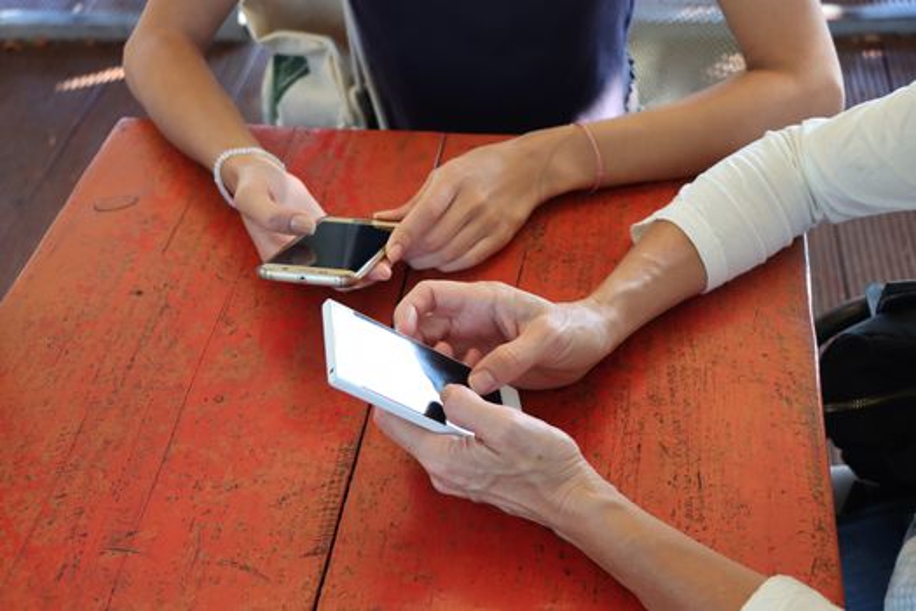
distance the white smartphone at pixel (395, 369) and the white beaded bracelet at pixel (234, 154)
(Unit: centimetres) Leave out the unit.
Answer:
32.6
Is the spot at (102, 295) at a shallower depth than the white smartphone at pixel (395, 369)?
Answer:
No.
What's the camera depth reading for the white beaded bracelet? (Unit: centimetres) Leave out the unit.
Answer:
122.5
What's the camera's distance to the gold smartphone at pixel (330, 254)? (Unit: centimetres) Leave out the unit.
Answer:
111.3
What's the camera depth reading for the spot at (157, 360)? (Unit: centimetres) Leave out the unit.
Answer:
109.5
I need the actual distance from the spot at (102, 295) to the gold smartphone at pixel (330, 254), not the on-screen one. (Unit: centimetres) Leave out the unit.
Answer:
18.8
camera to the spot at (360, 233) distance pls
(Unit: centimetres) Leave out the unit.
Answer:
113.1
